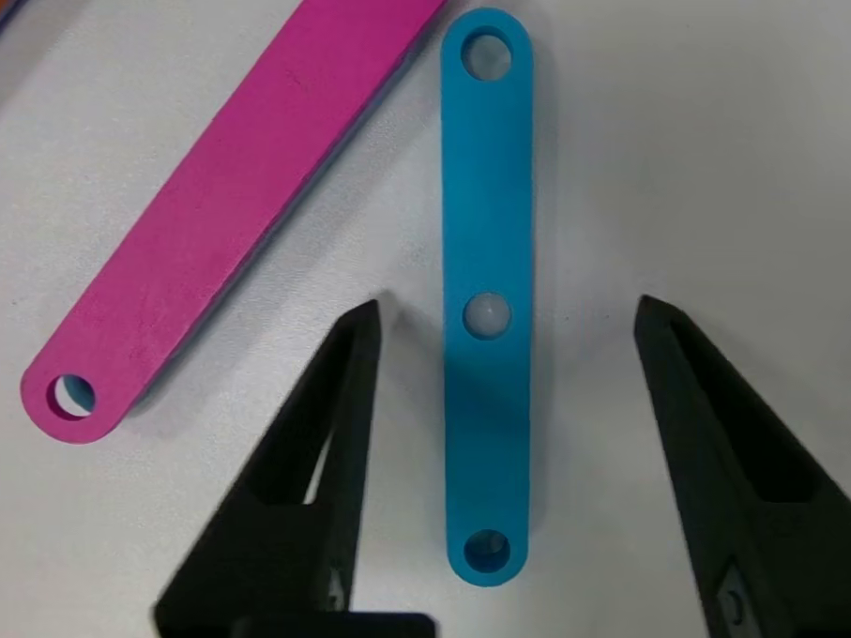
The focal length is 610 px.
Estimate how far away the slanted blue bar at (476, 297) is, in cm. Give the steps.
True span ≈ 1.8 cm
Edge pixels: (443, 297), (533, 297)
Apparent span = 533 − 443 = 90 px
Distance = focal length × true span / apparent span = 610 × 1.8 / 90 = 12.2 cm
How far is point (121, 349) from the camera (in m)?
0.119
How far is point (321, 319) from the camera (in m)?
0.131
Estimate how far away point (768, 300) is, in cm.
13.4
